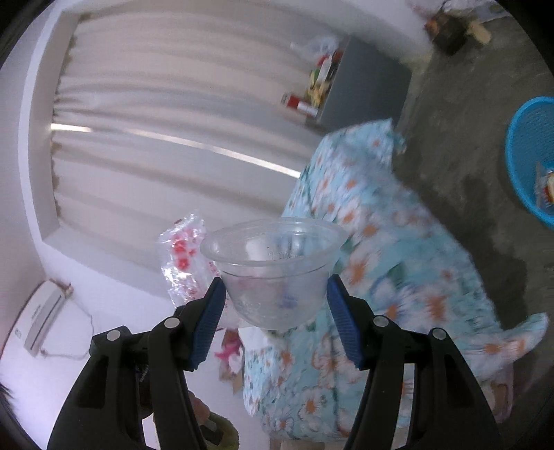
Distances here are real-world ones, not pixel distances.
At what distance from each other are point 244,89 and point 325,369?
1325 mm

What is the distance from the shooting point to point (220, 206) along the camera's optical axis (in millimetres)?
1342

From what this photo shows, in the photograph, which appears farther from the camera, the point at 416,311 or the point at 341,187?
the point at 341,187

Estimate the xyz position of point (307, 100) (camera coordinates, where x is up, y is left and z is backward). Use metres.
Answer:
(0.672, -0.174, -0.963)

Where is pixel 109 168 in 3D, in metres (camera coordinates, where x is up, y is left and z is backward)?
(0.426, 1.159, -1.116)

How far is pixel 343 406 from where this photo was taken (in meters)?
0.158

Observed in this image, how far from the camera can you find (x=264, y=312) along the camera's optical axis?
11.2 cm

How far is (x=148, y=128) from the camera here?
3.405ft

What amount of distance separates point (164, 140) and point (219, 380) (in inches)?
74.56

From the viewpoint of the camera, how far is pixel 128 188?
120.5 centimetres

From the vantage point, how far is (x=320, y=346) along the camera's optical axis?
24.6cm

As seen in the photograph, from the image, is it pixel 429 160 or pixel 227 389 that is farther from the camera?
pixel 227 389

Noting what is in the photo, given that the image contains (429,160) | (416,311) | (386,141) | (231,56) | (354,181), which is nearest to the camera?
(416,311)

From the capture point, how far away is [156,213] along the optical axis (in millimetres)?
1311

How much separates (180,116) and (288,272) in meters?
1.280

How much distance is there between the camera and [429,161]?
0.650 m

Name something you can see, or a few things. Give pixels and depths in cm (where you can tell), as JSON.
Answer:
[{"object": "cup", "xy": [274, 270], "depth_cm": 9.7}, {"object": "basket", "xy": [530, 166]}, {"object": "wrapper", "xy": [184, 256], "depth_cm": 22.6}]

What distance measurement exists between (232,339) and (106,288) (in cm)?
112.3
